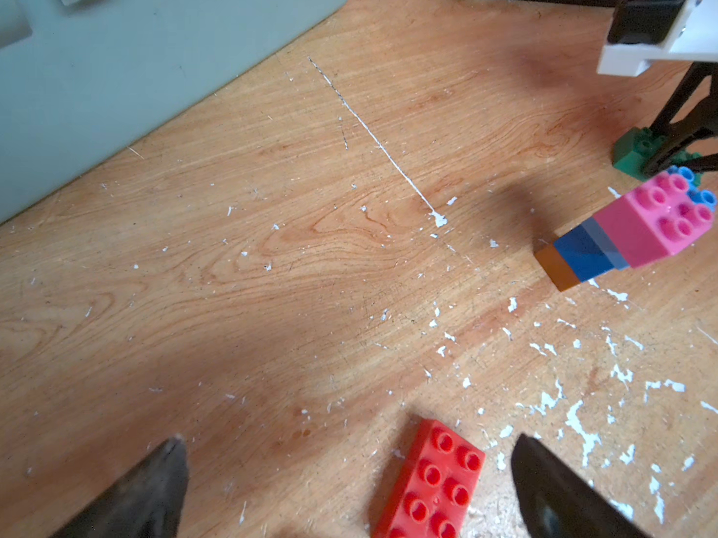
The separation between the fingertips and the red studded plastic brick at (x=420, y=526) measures 10.0 cm.
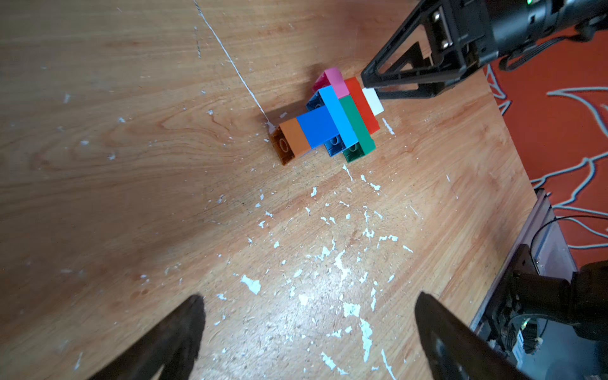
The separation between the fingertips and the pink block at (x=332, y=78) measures 20.4 cm.
